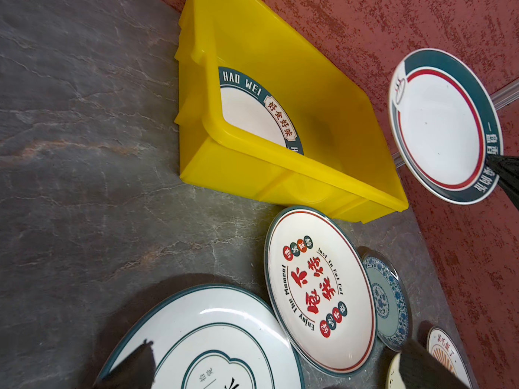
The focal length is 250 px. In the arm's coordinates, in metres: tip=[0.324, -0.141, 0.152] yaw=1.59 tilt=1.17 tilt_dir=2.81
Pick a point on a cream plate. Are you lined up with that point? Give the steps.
Cream plate: pixel (316, 278)
Where the gripper would land if lowered vertically: (150, 374)
Offset right in the picture ≈ 0.181 m
Offset up in the picture ≈ 0.107 m
Picture right, in the arm's axes = (cos(yaw), sin(yaw)) = (cos(1.59), sin(1.59)) = (-0.019, 1.000)
Picture up, in the arm's axes = (-sin(yaw), cos(yaw)) = (-1.000, -0.019)
Move = offset right × picture right + offset up × picture up = 0.181 × (-0.019, 1.000) + 0.107 × (-1.000, -0.019) = (-0.110, 0.179) m
Target = tip + move = (0.324, -0.141) + (-0.110, 0.179) = (0.214, 0.038) m
Length of the move = √((-0.110)² + 0.179²) = 0.210 m
Lined up (within 0.02 m)? 0.210 ≥ 0.02, so no
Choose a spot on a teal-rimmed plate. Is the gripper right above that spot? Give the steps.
Teal-rimmed plate: pixel (444, 123)
Where the gripper would land if lowered vertically: (150, 374)
Offset right in the picture ≈ 0.226 m
Offset up in the picture ≈ 0.250 m
Picture right, in the arm's axes = (cos(yaw), sin(yaw)) = (cos(1.59), sin(1.59)) = (-0.019, 1.000)
Picture up, in the arm's axes = (-sin(yaw), cos(yaw)) = (-1.000, -0.019)
Move = offset right × picture right + offset up × picture up = 0.226 × (-0.019, 1.000) + 0.250 × (-1.000, -0.019) = (-0.254, 0.221) m
Target = tip + move = (0.324, -0.141) + (-0.254, 0.221) = (0.070, 0.080) m
Length of the move = √((-0.254)² + 0.221²) = 0.337 m
Lined up (within 0.02 m)? 0.337 ≥ 0.02, so no
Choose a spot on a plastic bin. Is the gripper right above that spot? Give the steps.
Plastic bin: pixel (343, 179)
Where the gripper would land if lowered vertically: (150, 374)
Offset right in the picture ≈ 0.140 m
Offset up in the picture ≈ 0.184 m
Picture right, in the arm's axes = (cos(yaw), sin(yaw)) = (cos(1.59), sin(1.59)) = (-0.019, 1.000)
Picture up, in the arm's axes = (-sin(yaw), cos(yaw)) = (-1.000, -0.019)
Move = offset right × picture right + offset up × picture up = 0.140 × (-0.019, 1.000) + 0.184 × (-1.000, -0.019) = (-0.187, 0.137) m
Target = tip + move = (0.324, -0.141) + (-0.187, 0.137) = (0.137, -0.004) m
Length of the move = √((-0.187)² + 0.137²) = 0.232 m
Lined up (within 0.02 m)? 0.232 ≥ 0.02, so no
